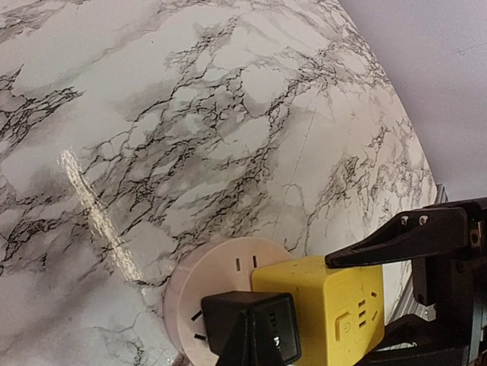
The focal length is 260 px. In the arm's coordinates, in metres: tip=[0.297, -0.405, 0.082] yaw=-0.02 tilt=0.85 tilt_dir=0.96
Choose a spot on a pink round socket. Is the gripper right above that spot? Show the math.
Pink round socket: at (218, 267)
Spot straight below the gripper: (218, 308)
Gap right in the image ≈ 0.012 m
Gap up in the image ≈ 0.019 m
Image right, in the arm's axes = (cos(yaw), sin(yaw)) = (cos(-0.02), sin(-0.02)) = (1.000, -0.020)
Image up, in the arm's axes = (-sin(yaw), cos(yaw)) = (0.020, 1.000)
Move = gap right × image right + gap up × image up = 0.012 × (1.000, -0.020) + 0.019 × (0.020, 1.000) = (0.012, 0.019) m
Target = tip + move = (0.297, -0.405) + (0.012, 0.019) = (0.309, -0.386) m
Length of the move = √(0.012² + 0.019²) = 0.022 m
Lined up (within 0.02 m)? 0.022 ≥ 0.02, so no
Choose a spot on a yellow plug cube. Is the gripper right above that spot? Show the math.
Yellow plug cube: at (338, 303)
Spot straight below the gripper: (218, 308)
Gap right in the image ≈ 0.046 m
Gap up in the image ≈ 0.001 m
Image right, in the arm's axes = (cos(yaw), sin(yaw)) = (cos(-0.02), sin(-0.02)) = (1.000, -0.020)
Image up, in the arm's axes = (-sin(yaw), cos(yaw)) = (0.020, 1.000)
Move = gap right × image right + gap up × image up = 0.046 × (1.000, -0.020) + 0.001 × (0.020, 1.000) = (0.046, 0.000) m
Target = tip + move = (0.297, -0.405) + (0.046, 0.000) = (0.343, -0.405) m
Length of the move = √(0.046² + 0.000²) = 0.046 m
Lined up (within 0.02 m)? 0.046 ≥ 0.02, so no
